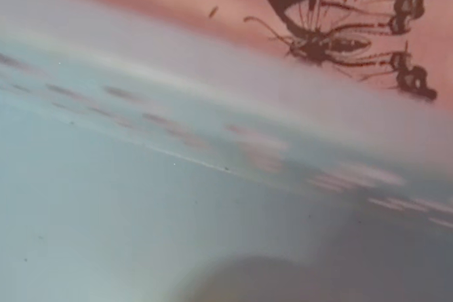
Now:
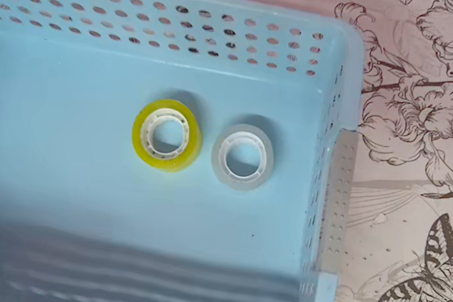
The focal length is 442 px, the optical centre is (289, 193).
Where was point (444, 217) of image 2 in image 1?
out of view
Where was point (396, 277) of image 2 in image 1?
out of view
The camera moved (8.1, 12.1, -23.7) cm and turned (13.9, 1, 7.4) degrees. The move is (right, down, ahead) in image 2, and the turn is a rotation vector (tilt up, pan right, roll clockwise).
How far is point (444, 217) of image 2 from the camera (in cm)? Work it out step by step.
Same point in image 1: out of view, so can't triangulate
Depth by eye ≈ 34.3 cm
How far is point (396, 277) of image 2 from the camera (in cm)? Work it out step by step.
Same point in image 1: out of view, so can't triangulate
Depth by eye ≈ 33.3 cm
